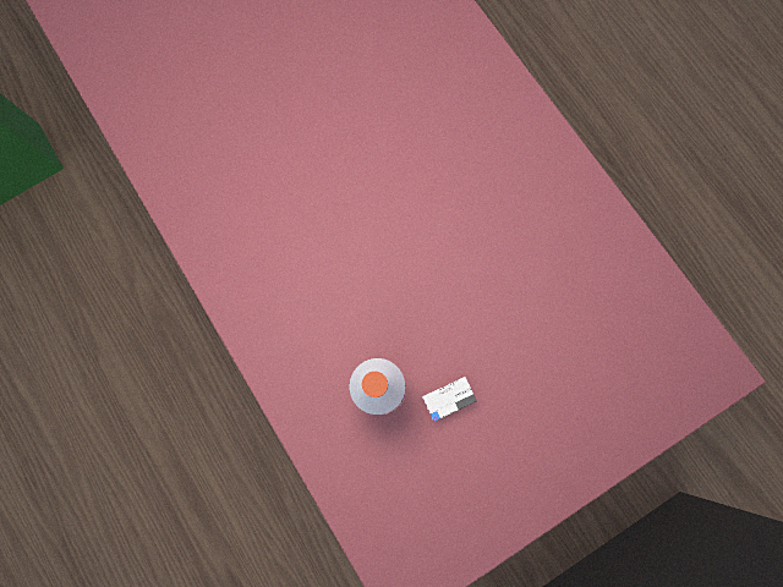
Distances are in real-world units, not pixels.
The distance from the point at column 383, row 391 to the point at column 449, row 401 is 18.5cm.
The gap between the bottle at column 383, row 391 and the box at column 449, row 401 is 2.4cm.
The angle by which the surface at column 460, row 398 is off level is 0 deg.
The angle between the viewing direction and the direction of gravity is 11 deg.
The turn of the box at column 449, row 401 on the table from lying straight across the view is 25 deg.
